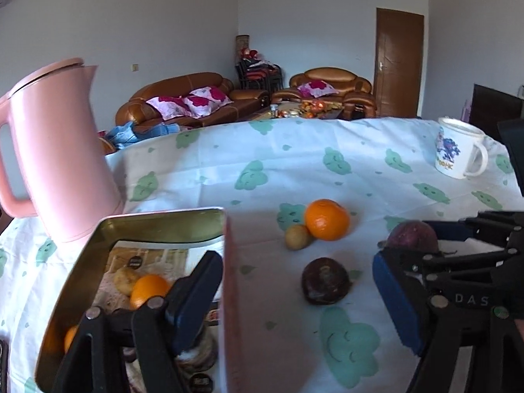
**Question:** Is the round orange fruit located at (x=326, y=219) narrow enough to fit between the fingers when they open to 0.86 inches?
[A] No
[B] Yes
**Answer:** A

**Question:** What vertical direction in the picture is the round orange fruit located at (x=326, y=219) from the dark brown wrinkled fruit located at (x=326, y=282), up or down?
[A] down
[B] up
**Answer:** B

